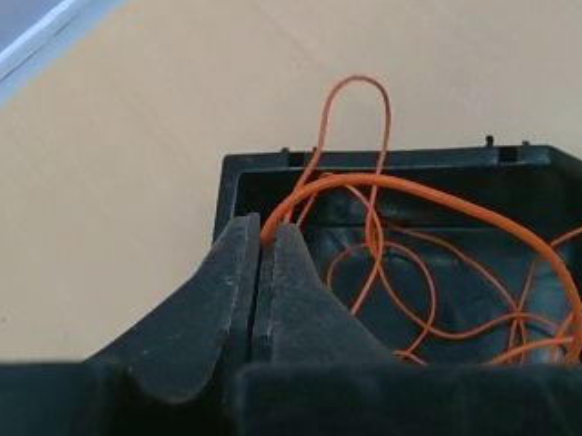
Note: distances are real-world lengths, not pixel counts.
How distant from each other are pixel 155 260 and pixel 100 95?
0.120m

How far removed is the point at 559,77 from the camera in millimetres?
369

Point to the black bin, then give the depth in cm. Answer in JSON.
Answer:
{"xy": [251, 186], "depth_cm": 31.8}

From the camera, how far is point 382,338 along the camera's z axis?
349mm

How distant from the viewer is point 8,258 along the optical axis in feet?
1.401

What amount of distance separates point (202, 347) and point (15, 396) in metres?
0.050

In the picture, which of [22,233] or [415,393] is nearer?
[415,393]

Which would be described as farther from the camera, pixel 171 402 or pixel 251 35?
pixel 251 35

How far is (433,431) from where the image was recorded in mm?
33

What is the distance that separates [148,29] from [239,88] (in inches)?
3.27

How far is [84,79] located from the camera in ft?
1.492

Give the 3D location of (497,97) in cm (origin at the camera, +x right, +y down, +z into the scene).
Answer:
(11.0, -6.5, 37.5)

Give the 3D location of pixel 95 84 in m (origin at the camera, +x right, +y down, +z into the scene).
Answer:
(-0.125, -0.086, 0.451)

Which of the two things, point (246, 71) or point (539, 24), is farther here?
point (246, 71)

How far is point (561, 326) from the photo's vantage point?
1.071ft

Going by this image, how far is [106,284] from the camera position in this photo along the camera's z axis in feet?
1.325

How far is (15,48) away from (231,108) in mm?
175

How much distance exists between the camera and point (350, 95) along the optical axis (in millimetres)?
399
